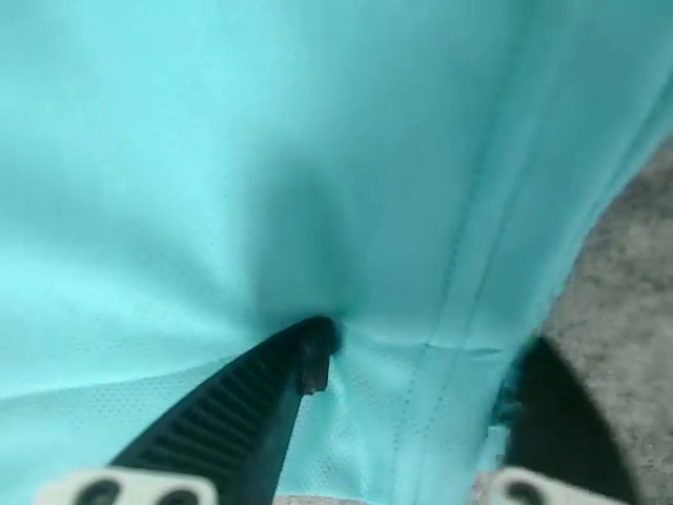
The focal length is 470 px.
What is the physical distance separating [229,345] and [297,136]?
6.7cm

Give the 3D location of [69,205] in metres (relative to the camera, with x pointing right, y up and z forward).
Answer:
(-0.074, 0.013, 0.128)

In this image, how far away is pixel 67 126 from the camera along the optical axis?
0.120m

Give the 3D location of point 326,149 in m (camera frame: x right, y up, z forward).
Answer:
(-0.005, 0.026, 0.119)

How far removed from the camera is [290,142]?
0.119 m

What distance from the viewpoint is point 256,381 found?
0.104 m

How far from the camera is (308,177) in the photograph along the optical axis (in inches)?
4.80

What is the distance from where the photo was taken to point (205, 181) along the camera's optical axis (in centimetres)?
12.5

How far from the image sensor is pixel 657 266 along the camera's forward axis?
0.343ft

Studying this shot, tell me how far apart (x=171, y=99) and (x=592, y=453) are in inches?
4.57

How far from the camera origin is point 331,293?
135 mm

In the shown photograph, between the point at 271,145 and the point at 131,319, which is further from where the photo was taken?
the point at 131,319

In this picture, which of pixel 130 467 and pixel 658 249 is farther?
pixel 658 249

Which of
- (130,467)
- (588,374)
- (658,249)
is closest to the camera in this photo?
(130,467)

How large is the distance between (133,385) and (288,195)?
0.081m

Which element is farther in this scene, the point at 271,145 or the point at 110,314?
the point at 110,314

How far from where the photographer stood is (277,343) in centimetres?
11.8

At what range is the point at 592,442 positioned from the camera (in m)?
0.081

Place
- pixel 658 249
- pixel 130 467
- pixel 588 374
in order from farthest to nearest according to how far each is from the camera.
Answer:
pixel 588 374
pixel 658 249
pixel 130 467

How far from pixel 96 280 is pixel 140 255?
0.016m

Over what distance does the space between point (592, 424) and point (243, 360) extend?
72 millimetres

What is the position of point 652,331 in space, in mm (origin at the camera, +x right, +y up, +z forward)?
(74, -19, 115)

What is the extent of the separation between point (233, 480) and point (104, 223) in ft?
0.272
